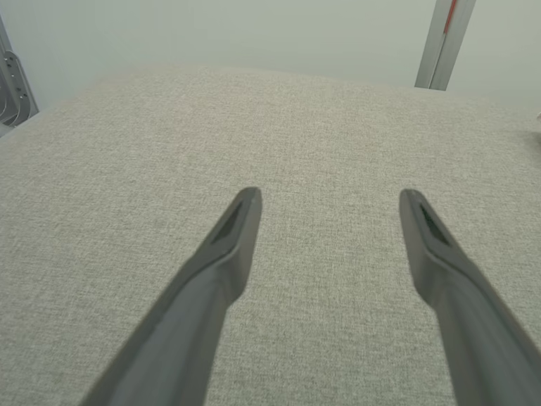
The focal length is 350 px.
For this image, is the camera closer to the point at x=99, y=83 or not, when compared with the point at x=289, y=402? nope
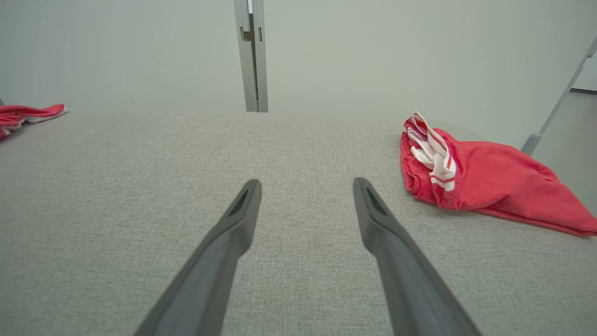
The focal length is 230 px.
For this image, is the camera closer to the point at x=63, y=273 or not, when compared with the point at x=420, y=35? yep
